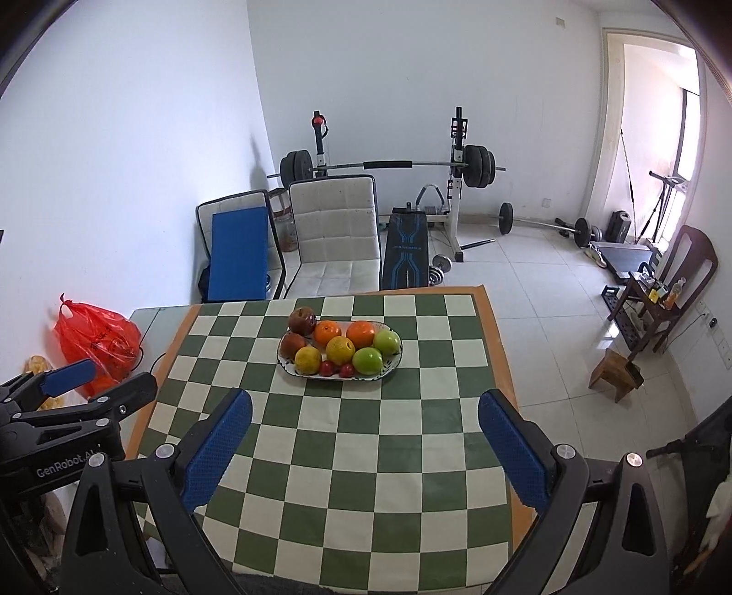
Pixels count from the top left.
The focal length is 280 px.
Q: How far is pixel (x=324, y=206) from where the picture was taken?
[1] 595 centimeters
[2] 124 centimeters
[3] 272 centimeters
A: 2
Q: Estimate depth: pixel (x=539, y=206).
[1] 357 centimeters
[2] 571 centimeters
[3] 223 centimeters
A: 3
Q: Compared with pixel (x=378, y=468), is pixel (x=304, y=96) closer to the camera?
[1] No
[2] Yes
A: 1
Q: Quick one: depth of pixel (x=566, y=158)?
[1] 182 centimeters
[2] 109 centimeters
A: 1
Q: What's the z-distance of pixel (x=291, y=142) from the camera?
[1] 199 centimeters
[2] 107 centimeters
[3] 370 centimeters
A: 1
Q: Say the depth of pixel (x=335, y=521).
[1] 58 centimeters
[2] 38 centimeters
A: 2
